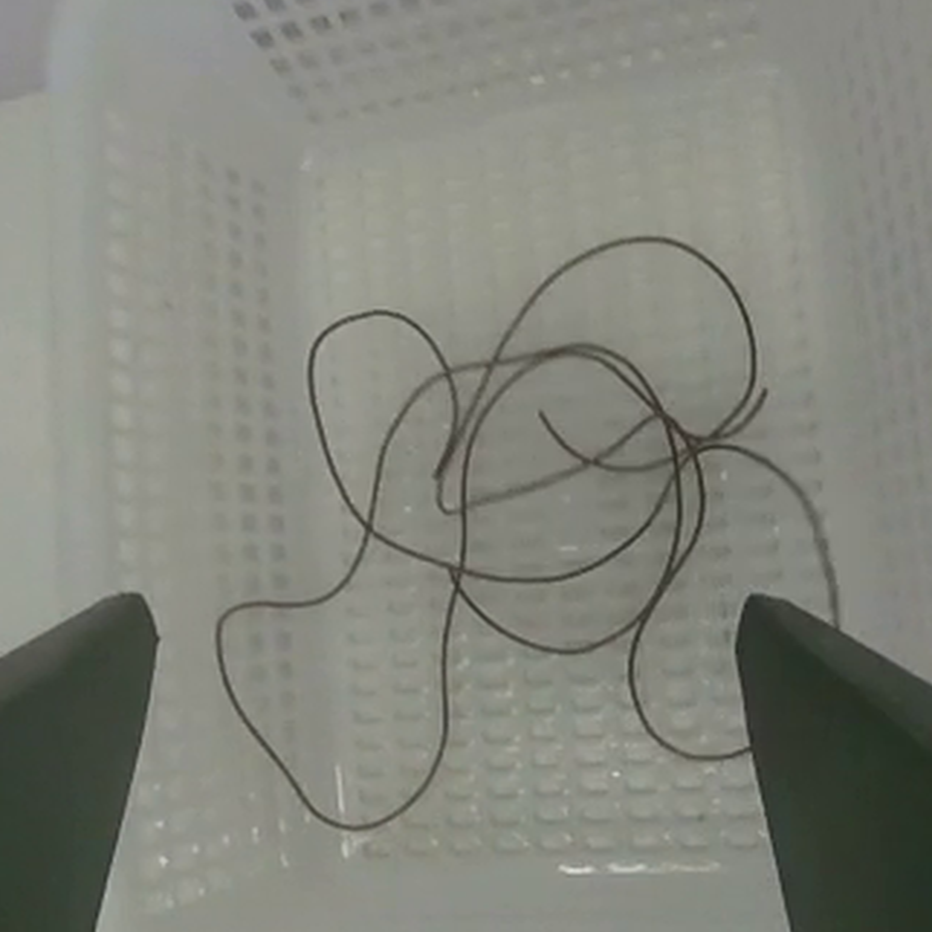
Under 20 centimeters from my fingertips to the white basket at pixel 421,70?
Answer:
no
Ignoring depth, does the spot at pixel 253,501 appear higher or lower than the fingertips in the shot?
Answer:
higher
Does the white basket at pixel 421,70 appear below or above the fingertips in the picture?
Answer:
above
